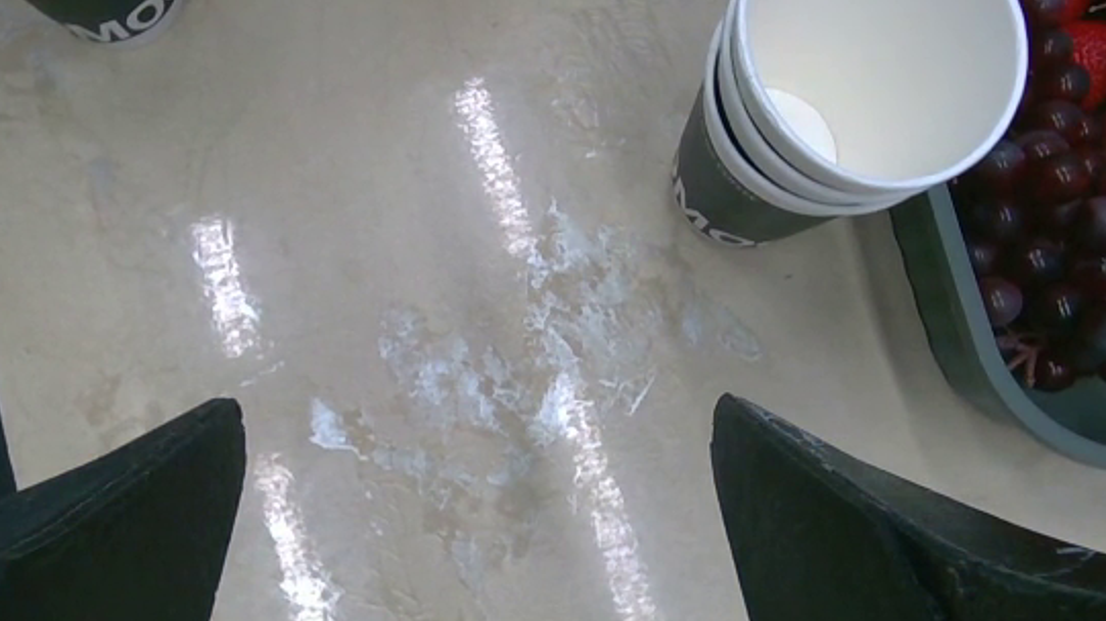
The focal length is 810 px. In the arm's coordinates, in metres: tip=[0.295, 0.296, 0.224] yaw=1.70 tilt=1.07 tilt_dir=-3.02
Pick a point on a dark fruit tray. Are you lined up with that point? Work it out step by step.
Dark fruit tray: pixel (1092, 419)
Where the gripper would land if it went straight down: (477, 452)
Error right in the image ≈ 0.271 m
Error up in the image ≈ 0.013 m
Image right, in the arm's axes = (cos(yaw), sin(yaw)) = (cos(1.70), sin(1.70)) = (-0.129, 0.992)
Image up, in the arm's axes = (-sin(yaw), cos(yaw)) = (-0.992, -0.129)
Move = error right × image right + error up × image up = 0.271 × (-0.129, 0.992) + 0.013 × (-0.992, -0.129) = (-0.048, 0.267) m
Goal = tip + move = (0.295, 0.296) + (-0.048, 0.267) = (0.247, 0.563) m
Length of the move = √((-0.048)² + 0.267²) = 0.271 m
Lined up (within 0.02 m)? 0.271 ≥ 0.02, so no
